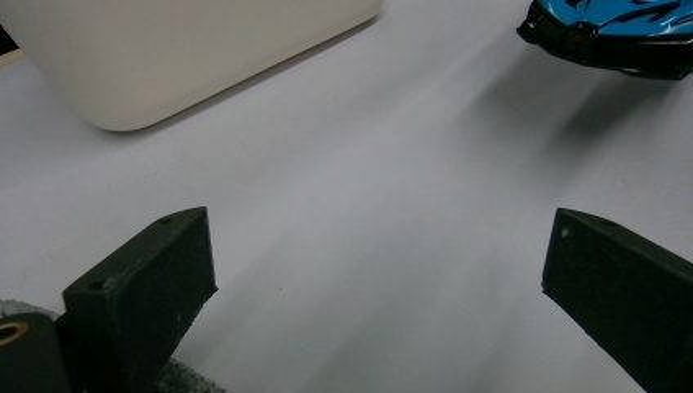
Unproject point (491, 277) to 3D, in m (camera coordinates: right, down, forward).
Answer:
(0.059, 0.033, 0.144)

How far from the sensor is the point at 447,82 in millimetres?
235

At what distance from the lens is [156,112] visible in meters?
0.210

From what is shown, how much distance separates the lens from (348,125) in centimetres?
21.3

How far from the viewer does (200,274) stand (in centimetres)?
8.6

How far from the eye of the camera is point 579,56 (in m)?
0.142

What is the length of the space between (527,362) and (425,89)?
0.554ft

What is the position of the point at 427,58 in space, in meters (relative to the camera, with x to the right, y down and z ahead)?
(0.058, -0.100, 0.257)

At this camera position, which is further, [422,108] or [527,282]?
[422,108]

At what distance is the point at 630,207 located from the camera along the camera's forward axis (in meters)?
0.162

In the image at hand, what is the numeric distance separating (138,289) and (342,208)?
0.377 ft

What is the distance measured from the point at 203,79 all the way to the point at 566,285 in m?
0.213

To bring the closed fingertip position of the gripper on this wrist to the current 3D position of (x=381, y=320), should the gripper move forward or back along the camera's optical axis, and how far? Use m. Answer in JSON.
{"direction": "forward", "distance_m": 0.022}

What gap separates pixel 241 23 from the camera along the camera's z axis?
0.691ft

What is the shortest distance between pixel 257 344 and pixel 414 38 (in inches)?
9.65

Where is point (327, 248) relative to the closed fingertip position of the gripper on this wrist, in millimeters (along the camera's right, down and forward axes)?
(-18, 15, 45)

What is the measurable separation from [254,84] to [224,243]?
132 mm

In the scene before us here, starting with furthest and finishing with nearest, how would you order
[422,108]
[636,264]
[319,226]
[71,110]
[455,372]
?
[71,110] → [422,108] → [319,226] → [455,372] → [636,264]

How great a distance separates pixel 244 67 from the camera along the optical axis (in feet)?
0.759

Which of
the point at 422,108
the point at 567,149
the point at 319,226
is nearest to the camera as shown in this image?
the point at 319,226

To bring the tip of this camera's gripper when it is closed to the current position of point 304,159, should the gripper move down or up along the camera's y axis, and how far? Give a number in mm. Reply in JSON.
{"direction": "up", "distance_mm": 28}

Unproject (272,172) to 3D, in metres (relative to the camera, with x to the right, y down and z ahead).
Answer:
(-0.040, -0.013, 0.192)

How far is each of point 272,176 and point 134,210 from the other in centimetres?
7.1

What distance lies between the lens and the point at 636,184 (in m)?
0.170

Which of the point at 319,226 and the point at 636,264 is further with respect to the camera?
the point at 319,226

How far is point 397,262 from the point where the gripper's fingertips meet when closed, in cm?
4.5

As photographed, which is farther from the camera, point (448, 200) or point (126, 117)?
point (126, 117)
